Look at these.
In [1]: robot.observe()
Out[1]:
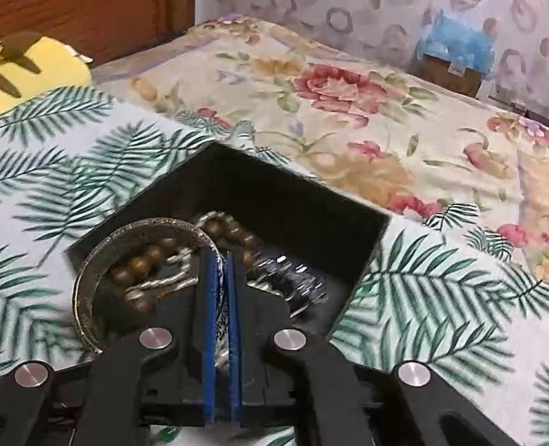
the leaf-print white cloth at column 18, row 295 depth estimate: 21.5cm
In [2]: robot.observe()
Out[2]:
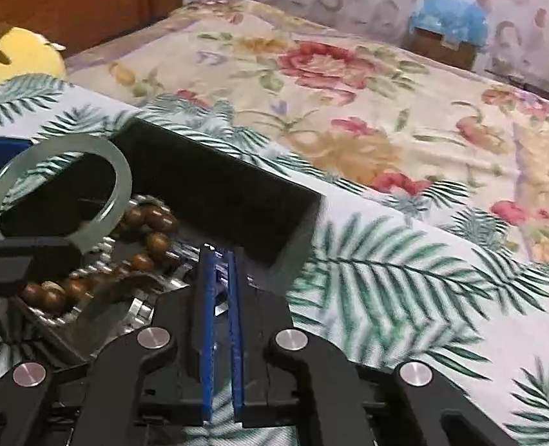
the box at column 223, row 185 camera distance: 21.6cm
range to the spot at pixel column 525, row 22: 141.5cm
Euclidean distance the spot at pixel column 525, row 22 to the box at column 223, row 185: 192.6cm
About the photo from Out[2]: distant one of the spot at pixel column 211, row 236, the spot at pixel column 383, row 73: the spot at pixel column 383, row 73
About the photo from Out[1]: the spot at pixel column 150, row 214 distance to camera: 23.0cm
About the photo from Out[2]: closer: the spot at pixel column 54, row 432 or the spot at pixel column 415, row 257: the spot at pixel column 54, row 432
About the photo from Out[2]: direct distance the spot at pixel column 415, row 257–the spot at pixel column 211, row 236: 12.7cm
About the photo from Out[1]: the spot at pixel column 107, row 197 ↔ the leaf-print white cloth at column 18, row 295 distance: 10.7cm
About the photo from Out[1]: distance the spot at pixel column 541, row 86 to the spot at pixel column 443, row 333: 193.4cm
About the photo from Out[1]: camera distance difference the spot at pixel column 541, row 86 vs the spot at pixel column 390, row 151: 65.9cm
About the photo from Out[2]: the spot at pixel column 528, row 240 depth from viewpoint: 63.8cm
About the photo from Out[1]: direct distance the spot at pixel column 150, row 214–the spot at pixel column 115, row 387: 17.4cm
